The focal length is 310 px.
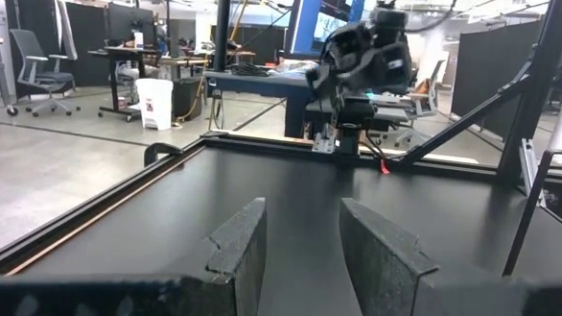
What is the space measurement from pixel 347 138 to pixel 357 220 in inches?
26.76

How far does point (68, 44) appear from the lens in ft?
15.532

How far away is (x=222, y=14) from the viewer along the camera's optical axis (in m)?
1.155

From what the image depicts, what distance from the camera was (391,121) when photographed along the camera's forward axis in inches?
42.73

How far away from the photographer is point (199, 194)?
538 millimetres

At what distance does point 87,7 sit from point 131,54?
5.862 ft

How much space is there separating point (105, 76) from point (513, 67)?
5.919 metres

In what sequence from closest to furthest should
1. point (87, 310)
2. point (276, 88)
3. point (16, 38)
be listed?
point (87, 310)
point (276, 88)
point (16, 38)

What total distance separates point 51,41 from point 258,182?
567.6 cm

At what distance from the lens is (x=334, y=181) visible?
64.1cm

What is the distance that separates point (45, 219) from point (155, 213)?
6.494 feet

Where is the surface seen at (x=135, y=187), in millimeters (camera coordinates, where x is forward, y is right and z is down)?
(535, -253, 52)

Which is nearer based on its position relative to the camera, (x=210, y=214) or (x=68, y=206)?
(x=210, y=214)

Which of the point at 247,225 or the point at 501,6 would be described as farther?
the point at 501,6

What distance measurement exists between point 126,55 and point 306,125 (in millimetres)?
3716

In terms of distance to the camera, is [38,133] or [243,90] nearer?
[243,90]

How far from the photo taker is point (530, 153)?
25.55 inches

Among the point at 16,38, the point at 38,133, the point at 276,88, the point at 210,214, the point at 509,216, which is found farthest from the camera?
the point at 16,38

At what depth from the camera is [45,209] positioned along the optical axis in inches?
79.49

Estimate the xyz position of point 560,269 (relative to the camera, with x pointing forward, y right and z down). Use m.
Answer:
(0.412, 0.368, 0.147)

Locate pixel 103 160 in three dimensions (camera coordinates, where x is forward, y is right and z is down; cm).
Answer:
(291.5, -169.7, 2.8)

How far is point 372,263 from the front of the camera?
0.079 meters

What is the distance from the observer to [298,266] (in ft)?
1.235
